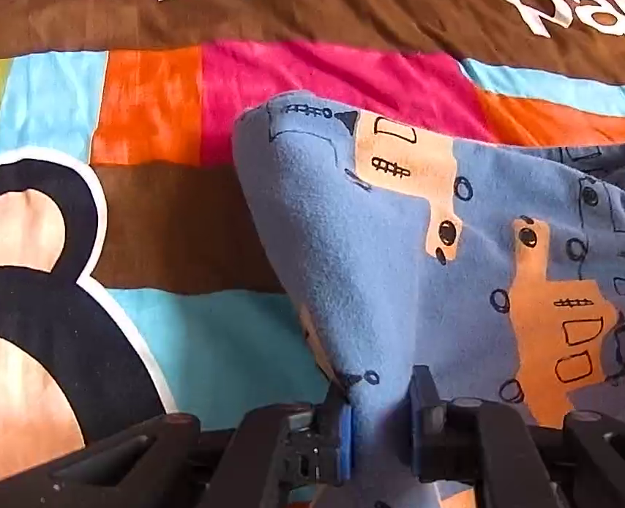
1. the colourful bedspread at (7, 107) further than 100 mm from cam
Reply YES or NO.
YES
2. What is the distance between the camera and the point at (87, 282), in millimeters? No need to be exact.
207 mm
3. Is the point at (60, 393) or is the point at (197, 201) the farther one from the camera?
the point at (197, 201)
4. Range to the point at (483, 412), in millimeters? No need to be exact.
95 mm
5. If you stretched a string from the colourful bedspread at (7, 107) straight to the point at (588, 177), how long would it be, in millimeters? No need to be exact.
286 mm
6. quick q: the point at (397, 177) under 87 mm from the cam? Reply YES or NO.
NO
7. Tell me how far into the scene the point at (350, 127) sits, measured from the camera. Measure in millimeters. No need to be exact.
178 mm
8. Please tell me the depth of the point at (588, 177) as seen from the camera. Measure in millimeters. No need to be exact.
191 mm
